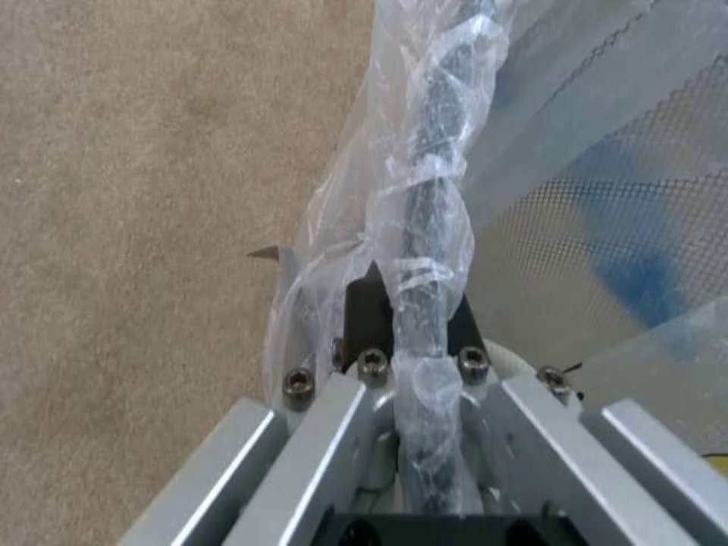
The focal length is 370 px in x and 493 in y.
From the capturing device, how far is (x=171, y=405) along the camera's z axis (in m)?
0.34

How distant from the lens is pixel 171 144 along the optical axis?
0.41 metres

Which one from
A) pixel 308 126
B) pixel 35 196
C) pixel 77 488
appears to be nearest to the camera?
pixel 77 488

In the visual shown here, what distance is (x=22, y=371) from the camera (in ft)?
1.05

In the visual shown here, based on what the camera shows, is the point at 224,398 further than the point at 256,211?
No

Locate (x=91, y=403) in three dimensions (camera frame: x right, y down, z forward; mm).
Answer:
(-245, 85, 326)

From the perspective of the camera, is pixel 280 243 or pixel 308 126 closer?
pixel 280 243

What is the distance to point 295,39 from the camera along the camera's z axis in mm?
501

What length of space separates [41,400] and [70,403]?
2.3cm

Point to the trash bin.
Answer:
(432,152)

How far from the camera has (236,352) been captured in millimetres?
370

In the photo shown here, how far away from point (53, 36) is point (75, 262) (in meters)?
0.21

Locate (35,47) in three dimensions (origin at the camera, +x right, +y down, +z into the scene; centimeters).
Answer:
(-36.6, -19.1, 40.4)

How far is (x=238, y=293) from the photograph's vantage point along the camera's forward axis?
1.271ft

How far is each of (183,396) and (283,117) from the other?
27.1 centimetres

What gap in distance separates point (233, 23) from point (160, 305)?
29.9 centimetres

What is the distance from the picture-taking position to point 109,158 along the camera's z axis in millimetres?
392

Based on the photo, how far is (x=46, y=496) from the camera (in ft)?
0.99
